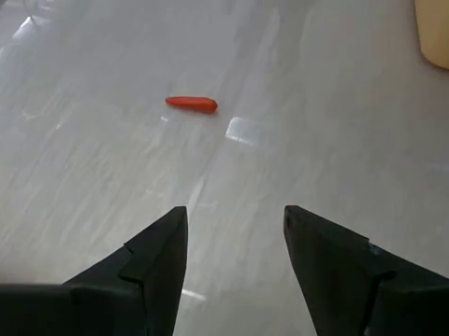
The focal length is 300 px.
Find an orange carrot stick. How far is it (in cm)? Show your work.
Pixel: (200, 104)
Endpoints: (169, 98), (216, 107)
Apparent span = sqrt((216 - 169)^2 + (107 - 98)^2) = 48 px
Physical span ≈ 5.3 cm
Distance = focal length * physical span / apparent span = 300 * 5.3 / 48 = 33.1 cm
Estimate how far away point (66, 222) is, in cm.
27.8
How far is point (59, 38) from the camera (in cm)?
37.6
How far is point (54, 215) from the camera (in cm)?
28.1
